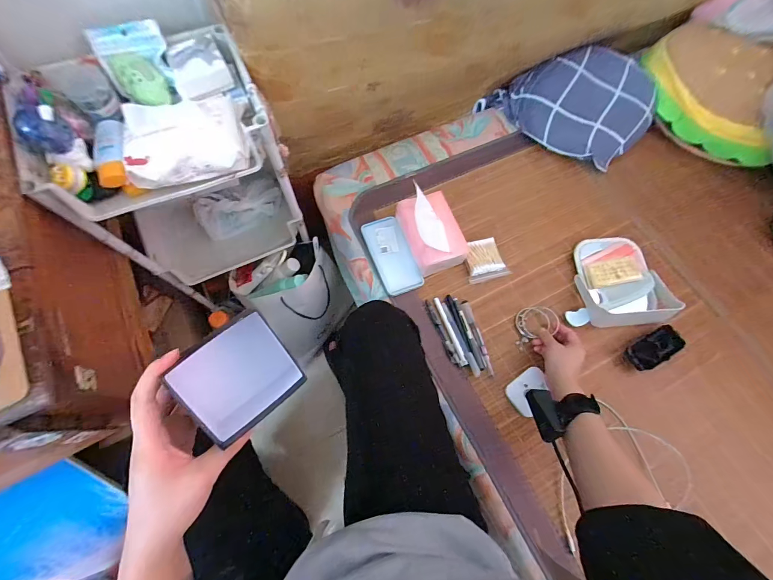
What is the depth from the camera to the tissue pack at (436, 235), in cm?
64.8
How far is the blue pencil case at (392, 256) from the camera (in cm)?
67.5
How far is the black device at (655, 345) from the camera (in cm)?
62.4
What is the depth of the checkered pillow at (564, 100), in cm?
79.7
